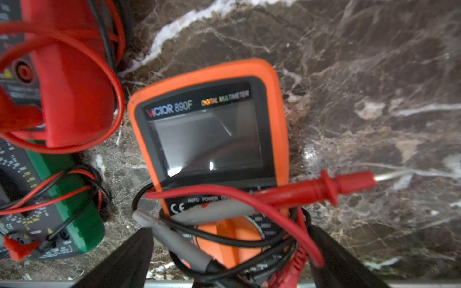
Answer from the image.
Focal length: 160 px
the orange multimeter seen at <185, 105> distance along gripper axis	1.9 centimeters
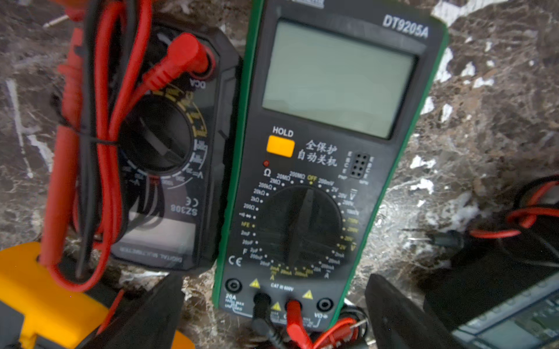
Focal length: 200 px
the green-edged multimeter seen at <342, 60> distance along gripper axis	3.3 centimeters
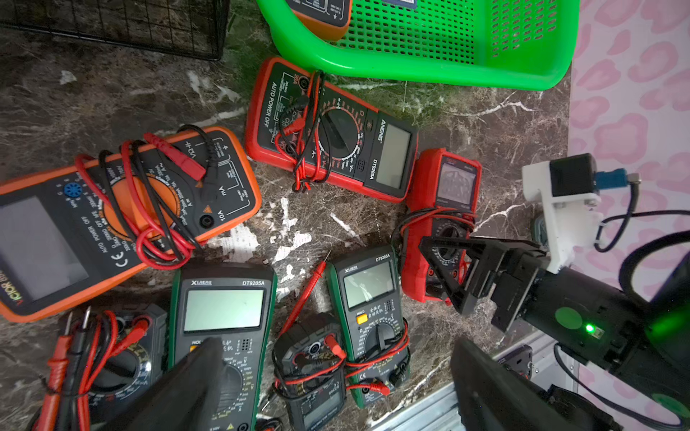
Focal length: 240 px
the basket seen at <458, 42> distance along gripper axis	33.2 centimeters
